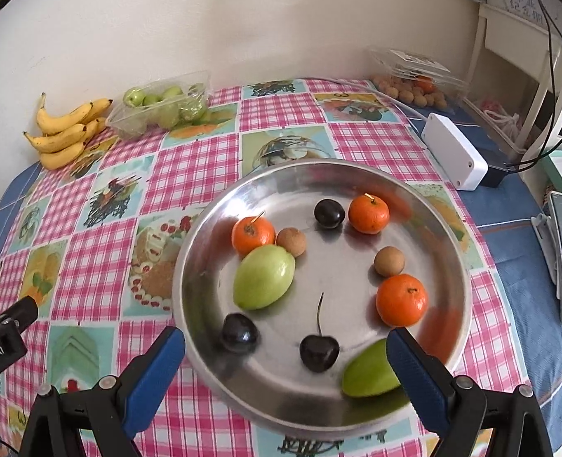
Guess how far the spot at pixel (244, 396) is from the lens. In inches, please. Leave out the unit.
5.0
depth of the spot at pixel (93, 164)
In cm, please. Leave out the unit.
34.4
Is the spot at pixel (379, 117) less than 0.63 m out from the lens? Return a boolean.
true
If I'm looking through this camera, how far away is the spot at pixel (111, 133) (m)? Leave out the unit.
0.415
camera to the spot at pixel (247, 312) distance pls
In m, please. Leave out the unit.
0.187
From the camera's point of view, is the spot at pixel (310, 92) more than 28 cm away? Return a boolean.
true
